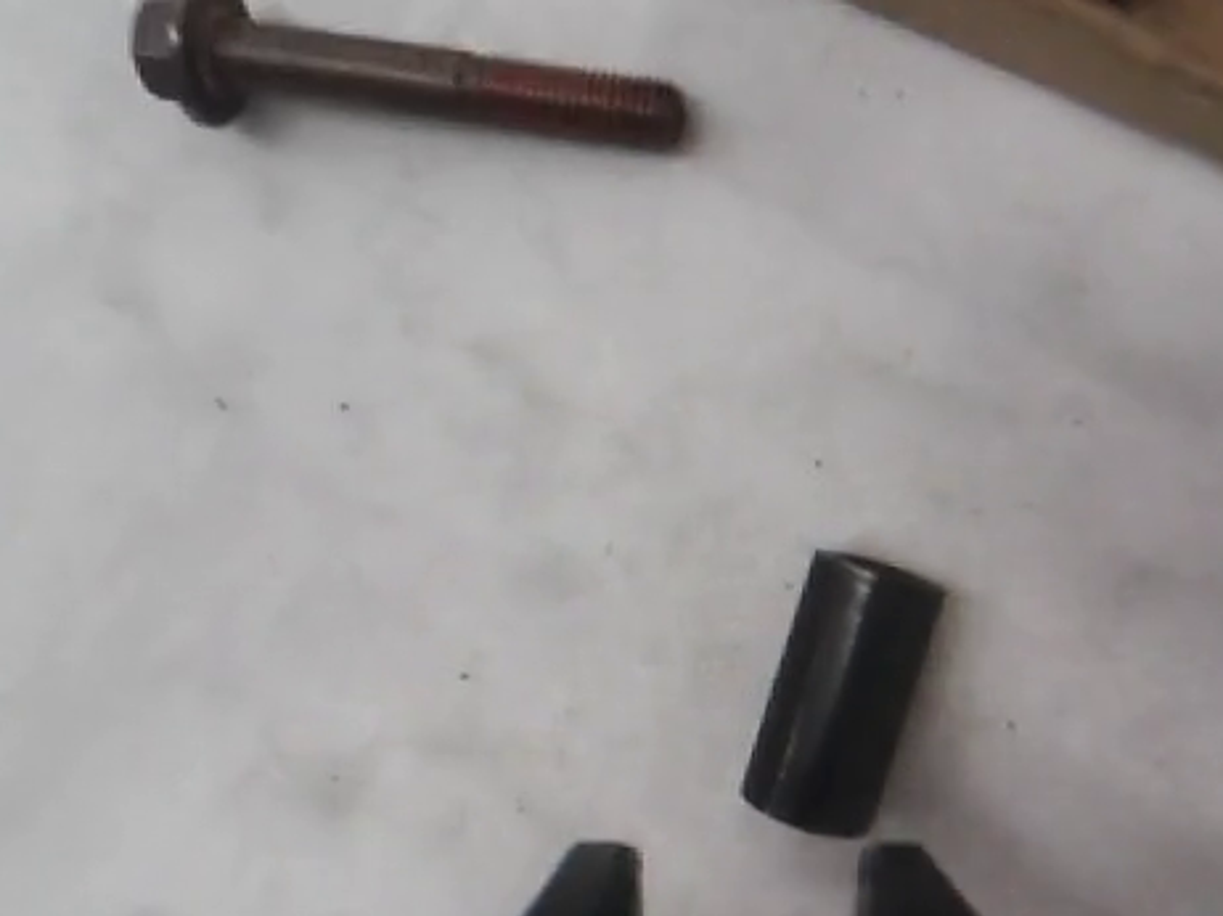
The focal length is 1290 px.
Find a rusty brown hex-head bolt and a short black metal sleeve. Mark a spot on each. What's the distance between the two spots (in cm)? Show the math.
Rusty brown hex-head bolt: at (411, 80), depth ≈ 17.6 cm
Short black metal sleeve: at (840, 692), depth ≈ 16.3 cm
Gap in the image plane ≈ 9.9 cm
Depth gap = 17.6 - 16.3 = 1.3 cm
Distance = sqrt(gap in the image plane^2 + depth gap^2) = sqrt(9.9^2 + 1.3^2) = 10.0 cm
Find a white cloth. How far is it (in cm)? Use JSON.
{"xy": [305, 528], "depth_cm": 18.8}
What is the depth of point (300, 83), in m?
0.18
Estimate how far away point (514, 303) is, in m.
0.18
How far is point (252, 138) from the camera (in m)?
0.19
